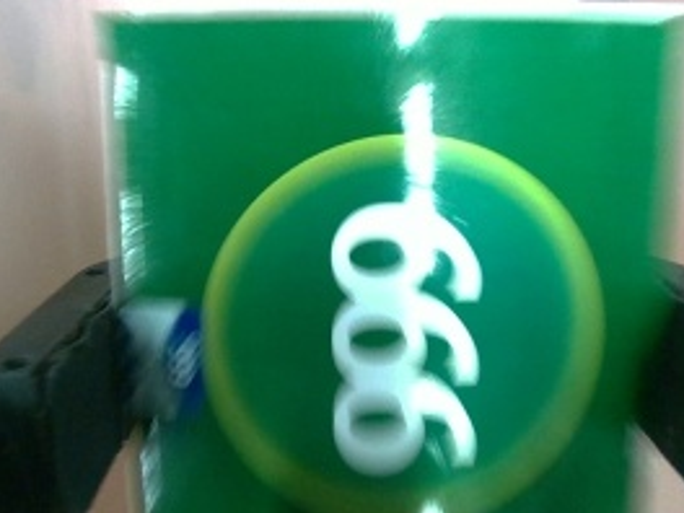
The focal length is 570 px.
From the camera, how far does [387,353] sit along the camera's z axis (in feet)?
0.226

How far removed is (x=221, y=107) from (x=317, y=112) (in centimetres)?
1.1

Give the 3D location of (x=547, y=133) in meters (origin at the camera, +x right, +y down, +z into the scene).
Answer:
(0.024, -0.014, 0.066)

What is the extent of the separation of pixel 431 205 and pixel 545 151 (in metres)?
0.015

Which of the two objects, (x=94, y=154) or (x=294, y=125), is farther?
(x=94, y=154)

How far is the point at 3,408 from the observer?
62mm

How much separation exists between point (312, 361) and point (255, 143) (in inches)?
1.06

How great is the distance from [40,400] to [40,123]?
0.131 m

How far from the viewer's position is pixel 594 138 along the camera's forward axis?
0.066 meters

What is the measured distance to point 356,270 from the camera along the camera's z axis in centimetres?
6.7

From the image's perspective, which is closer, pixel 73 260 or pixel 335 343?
pixel 335 343

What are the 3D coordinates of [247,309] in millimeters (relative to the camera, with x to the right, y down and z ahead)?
(-11, 6, 68)

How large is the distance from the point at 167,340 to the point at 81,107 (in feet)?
0.405

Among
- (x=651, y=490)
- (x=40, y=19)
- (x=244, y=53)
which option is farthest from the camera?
(x=651, y=490)

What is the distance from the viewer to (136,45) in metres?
0.062

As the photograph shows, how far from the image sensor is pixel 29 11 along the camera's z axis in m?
0.159

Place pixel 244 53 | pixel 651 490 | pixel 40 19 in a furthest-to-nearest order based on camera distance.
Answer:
1. pixel 651 490
2. pixel 40 19
3. pixel 244 53

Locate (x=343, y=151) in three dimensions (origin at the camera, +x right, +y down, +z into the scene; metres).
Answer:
(0.000, -0.012, 0.064)

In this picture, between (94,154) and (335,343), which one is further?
(94,154)

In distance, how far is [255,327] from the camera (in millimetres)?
68

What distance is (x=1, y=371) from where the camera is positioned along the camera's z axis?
6.2cm

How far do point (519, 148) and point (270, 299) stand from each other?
1.34 inches

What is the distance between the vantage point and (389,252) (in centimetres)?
6.6
